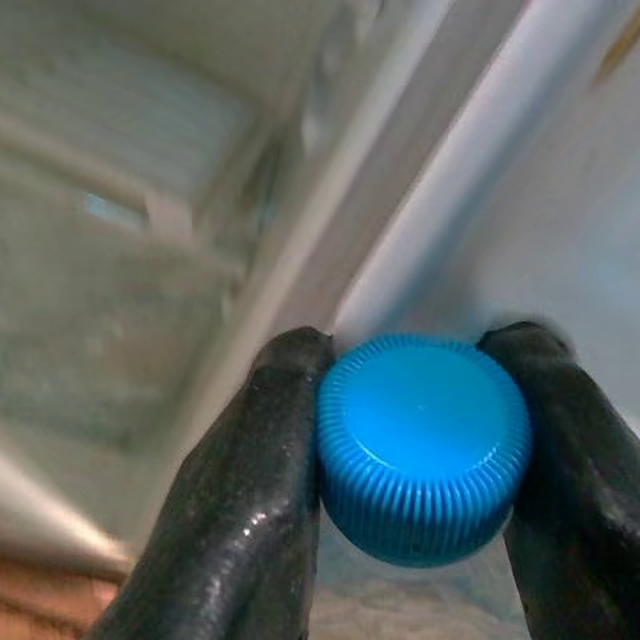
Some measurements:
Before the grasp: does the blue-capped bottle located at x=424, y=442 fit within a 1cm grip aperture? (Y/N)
N.
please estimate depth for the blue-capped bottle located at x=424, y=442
6.7cm.
